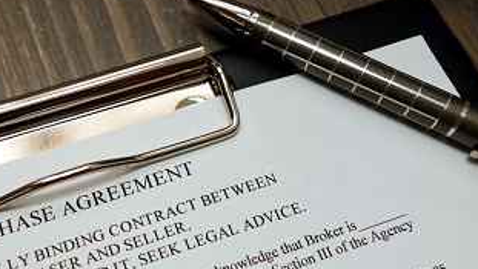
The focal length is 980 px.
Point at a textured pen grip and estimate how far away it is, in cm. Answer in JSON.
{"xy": [363, 76], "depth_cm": 25.4}
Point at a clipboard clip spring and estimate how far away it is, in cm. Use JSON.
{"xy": [42, 132], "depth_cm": 25.5}
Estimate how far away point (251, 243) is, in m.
0.243
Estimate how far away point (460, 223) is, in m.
0.248
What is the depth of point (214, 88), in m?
0.261
